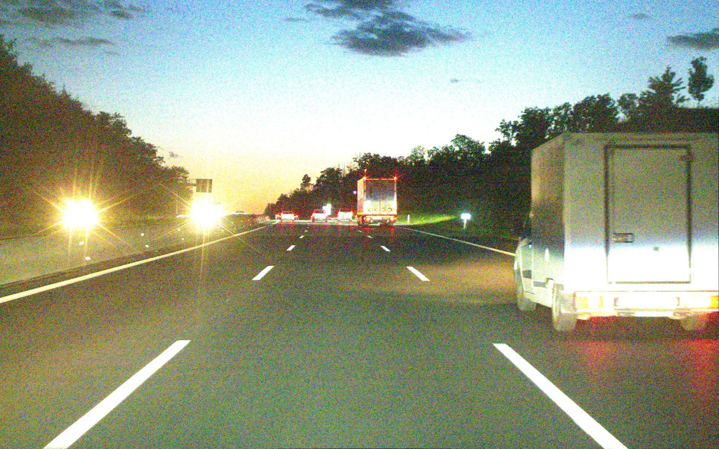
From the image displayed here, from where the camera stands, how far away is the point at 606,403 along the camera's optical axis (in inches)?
388

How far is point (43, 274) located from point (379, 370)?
16.8m

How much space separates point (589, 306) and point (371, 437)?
6173 mm

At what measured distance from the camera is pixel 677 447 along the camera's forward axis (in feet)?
26.8

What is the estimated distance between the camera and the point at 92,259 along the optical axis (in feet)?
106

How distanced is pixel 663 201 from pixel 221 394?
5.57 metres

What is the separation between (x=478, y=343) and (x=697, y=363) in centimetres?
250

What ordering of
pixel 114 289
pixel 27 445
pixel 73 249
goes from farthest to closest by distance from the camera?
1. pixel 73 249
2. pixel 114 289
3. pixel 27 445

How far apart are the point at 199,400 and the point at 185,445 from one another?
1943 mm

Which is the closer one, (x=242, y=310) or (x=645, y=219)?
(x=645, y=219)

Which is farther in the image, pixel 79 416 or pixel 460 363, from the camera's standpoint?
pixel 460 363

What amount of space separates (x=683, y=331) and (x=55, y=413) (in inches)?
272

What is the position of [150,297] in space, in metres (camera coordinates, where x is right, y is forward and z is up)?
(-3.32, 20.61, -1.24)

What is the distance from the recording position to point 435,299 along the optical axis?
20.9 meters

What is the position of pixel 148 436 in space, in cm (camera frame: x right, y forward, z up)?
(-136, 839, -141)

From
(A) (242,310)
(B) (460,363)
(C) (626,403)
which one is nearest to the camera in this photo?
(C) (626,403)

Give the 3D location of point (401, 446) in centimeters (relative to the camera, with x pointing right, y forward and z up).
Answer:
(28, 805, -142)

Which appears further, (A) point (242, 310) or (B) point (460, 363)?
(A) point (242, 310)

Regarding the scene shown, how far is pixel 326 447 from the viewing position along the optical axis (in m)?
8.04

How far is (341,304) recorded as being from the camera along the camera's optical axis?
19.3m

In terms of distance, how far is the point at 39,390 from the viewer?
10.5 m

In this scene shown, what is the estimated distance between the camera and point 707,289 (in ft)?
44.3

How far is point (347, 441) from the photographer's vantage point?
8.18 metres
